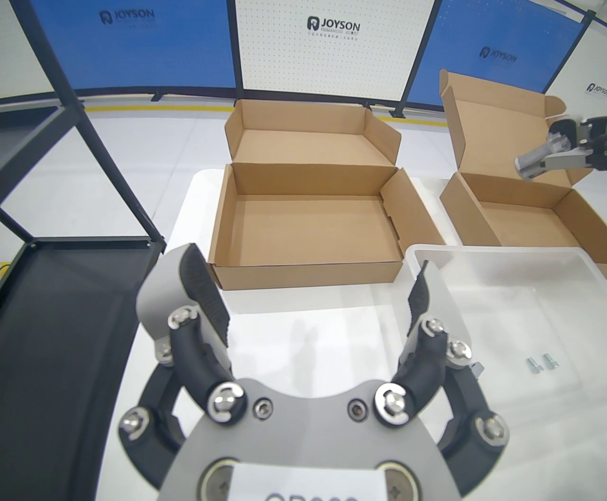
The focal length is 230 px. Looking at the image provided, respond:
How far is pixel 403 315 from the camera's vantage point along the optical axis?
0.303 meters

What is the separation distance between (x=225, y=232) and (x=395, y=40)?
2.144m

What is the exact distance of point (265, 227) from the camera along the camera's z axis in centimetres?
39.8

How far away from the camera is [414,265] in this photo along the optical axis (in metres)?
0.267

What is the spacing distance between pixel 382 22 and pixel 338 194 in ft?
6.153

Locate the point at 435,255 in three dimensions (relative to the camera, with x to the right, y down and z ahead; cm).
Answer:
(16.9, 0.5, 28.6)

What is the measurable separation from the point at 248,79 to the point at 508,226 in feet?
6.337

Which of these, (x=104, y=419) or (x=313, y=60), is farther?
(x=313, y=60)

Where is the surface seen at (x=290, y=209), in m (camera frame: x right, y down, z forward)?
(-0.023, -0.080, 0.428)

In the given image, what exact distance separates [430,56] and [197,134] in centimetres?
193.8

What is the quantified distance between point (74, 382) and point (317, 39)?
213.9 cm

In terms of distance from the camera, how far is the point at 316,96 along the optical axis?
72.10 inches

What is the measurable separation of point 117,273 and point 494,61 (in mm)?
2969

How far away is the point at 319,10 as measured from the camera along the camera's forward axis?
1.391m

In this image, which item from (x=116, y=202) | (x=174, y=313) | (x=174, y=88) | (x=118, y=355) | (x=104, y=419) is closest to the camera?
(x=174, y=313)

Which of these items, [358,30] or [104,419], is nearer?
[104,419]

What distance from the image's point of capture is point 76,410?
13.78 inches

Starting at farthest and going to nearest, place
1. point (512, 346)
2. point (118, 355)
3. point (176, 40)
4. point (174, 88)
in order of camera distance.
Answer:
point (174, 88)
point (176, 40)
point (118, 355)
point (512, 346)

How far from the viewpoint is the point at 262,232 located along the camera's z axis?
1.283 ft

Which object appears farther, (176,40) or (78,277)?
(176,40)

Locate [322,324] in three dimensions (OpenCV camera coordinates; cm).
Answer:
(2.6, 9.8, 30.7)

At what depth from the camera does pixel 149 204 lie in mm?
1204

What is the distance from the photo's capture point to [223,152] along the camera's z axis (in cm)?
152.3
